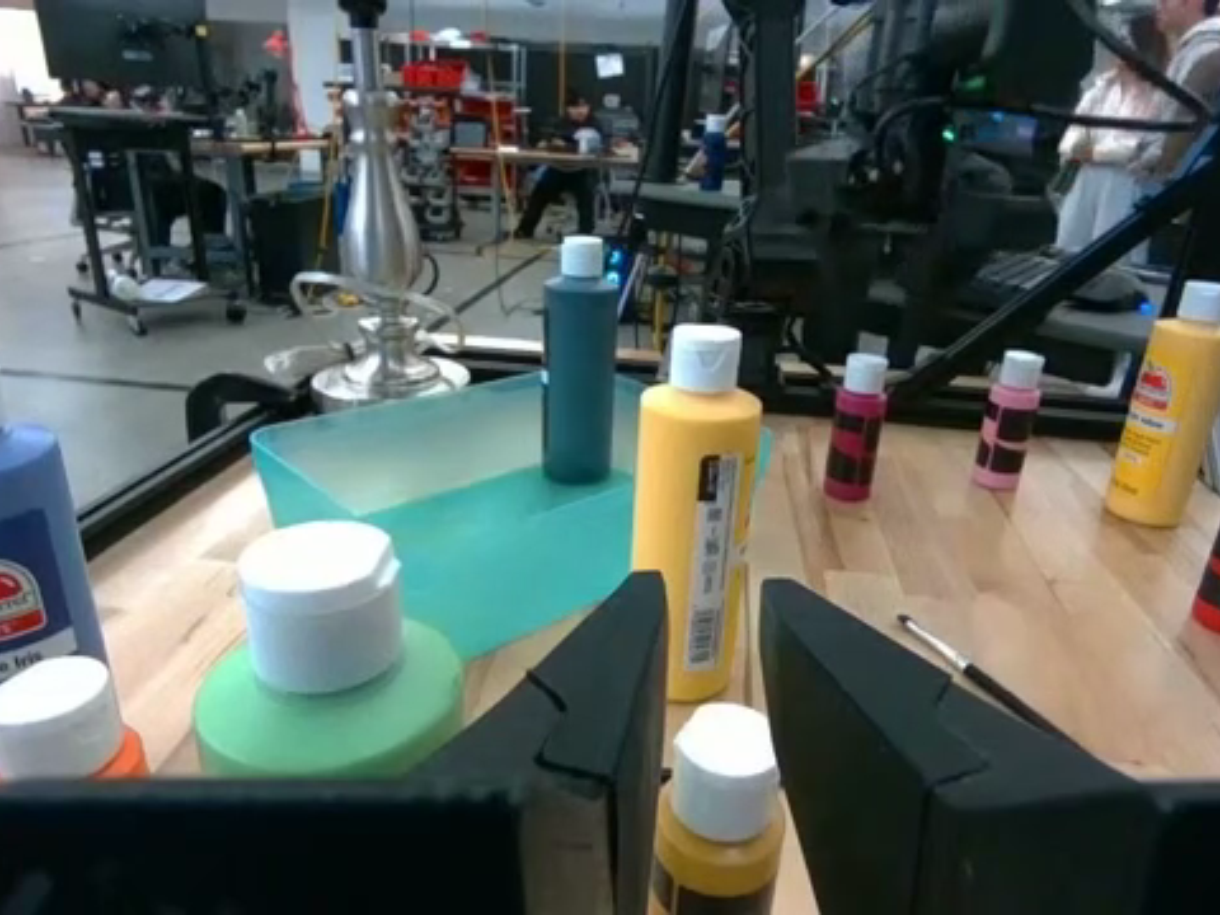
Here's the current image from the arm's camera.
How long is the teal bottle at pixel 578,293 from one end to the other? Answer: 162 mm
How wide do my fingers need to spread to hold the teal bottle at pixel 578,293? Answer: 45 mm
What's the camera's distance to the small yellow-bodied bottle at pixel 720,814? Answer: 191 mm
